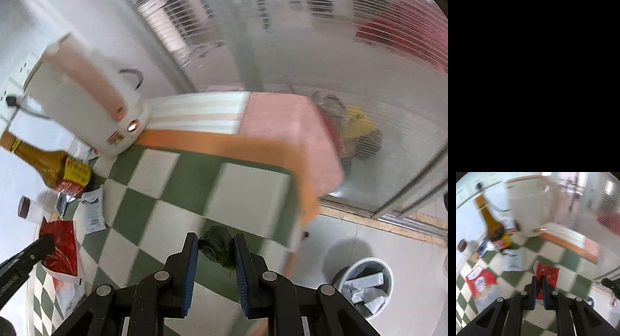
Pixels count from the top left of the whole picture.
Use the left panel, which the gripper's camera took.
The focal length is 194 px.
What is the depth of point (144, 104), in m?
0.326
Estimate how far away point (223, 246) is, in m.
0.122
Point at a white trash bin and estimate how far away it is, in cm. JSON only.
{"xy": [365, 285], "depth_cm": 52.0}
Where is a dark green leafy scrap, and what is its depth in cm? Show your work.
Location: (217, 247)
Edge pixels: (216, 225), (216, 263)
Span in pixels = 263 - 225 = 38 px
True span ~ 2.6 cm
Distance from the camera = focal length * true span / span in pixels = 194 * 2.6 / 38 = 13.3 cm
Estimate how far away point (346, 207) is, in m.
0.802
